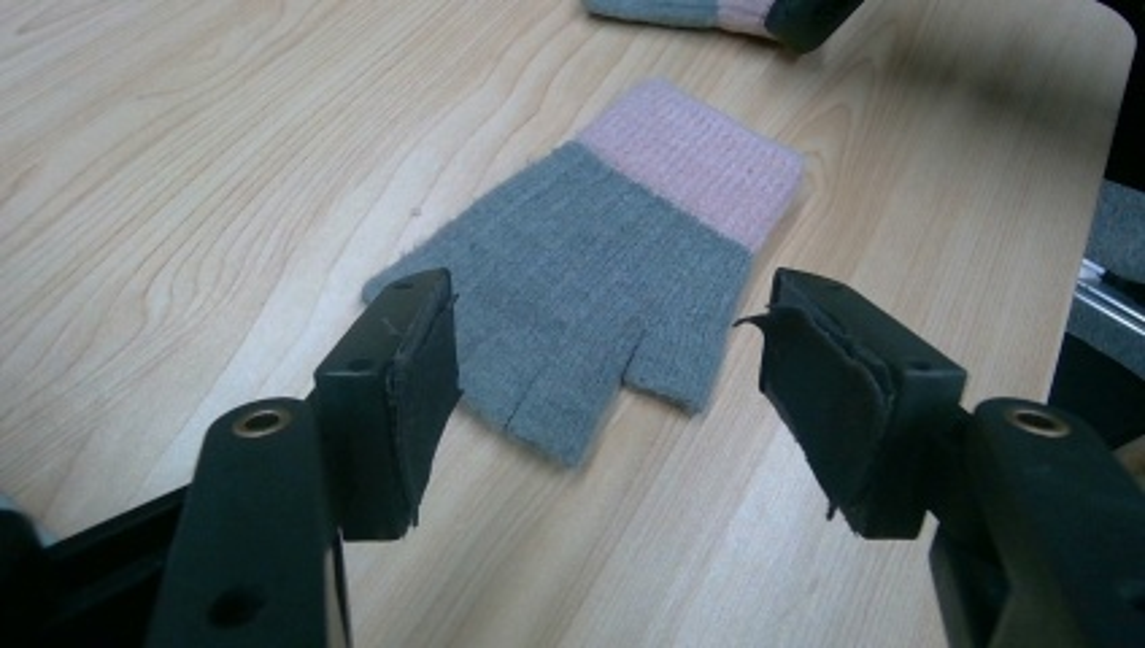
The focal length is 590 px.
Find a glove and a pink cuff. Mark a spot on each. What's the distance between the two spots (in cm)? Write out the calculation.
Glove: at (595, 255), depth ≈ 20.5 cm
Pink cuff: at (716, 168), depth ≈ 22.3 cm
Difference in the image plane ≈ 5.9 cm
Depth difference = 22.3 − 20.5 = 1.8 cm
Straight-line distance = √(difference in the image plane² + depth difference²) = √(5.9² + 1.8²) = 6.2 cm
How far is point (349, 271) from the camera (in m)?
0.205
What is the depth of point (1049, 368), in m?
0.221
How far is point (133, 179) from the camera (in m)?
0.212
